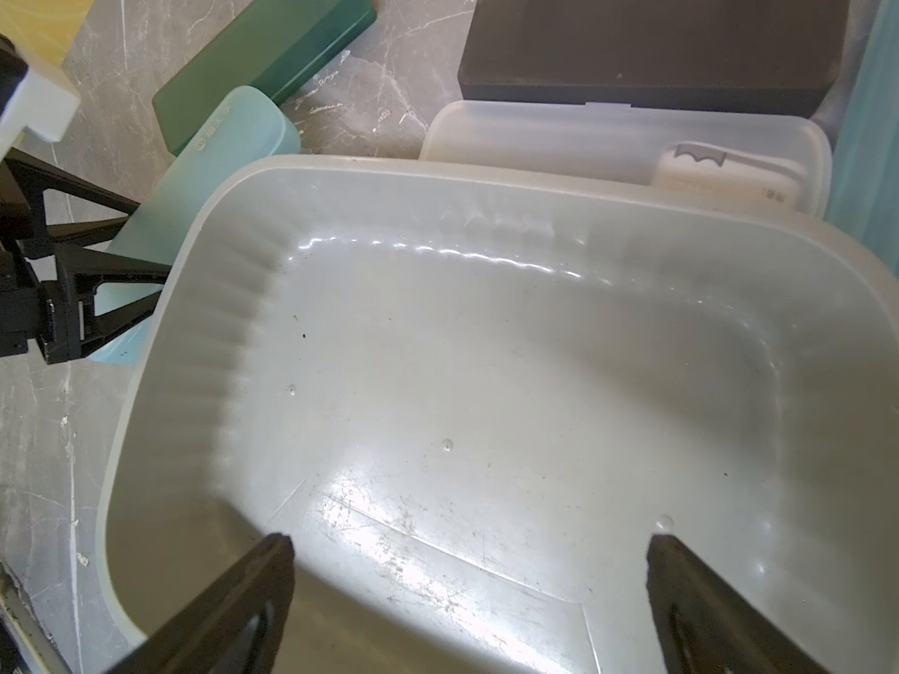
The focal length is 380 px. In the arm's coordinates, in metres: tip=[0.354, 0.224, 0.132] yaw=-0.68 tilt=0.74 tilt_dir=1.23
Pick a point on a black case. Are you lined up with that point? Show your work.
Black case: at (646, 51)
Where the gripper would land, going straight down: (526, 487)
Offset right in the image ≈ 0.077 m
Offset up in the image ≈ 0.224 m
Image right, in the arm's axes = (cos(yaw), sin(yaw)) = (cos(-0.68), sin(-0.68)) = (0.778, -0.629)
Image up, in the arm's axes = (-sin(yaw), cos(yaw)) = (0.629, 0.778)
Move = offset right * image right + offset up * image up = 0.077 * (0.778, -0.629) + 0.224 * (0.629, 0.778) = (0.201, 0.126) m
Goal = tip + move = (0.354, 0.224) + (0.201, 0.126) = (0.555, 0.350) m
Distance to move = sqrt(0.201^2 + 0.126^2) = 0.237 m
Lined up (within 0.02 m)? 0.237 >= 0.02, so no
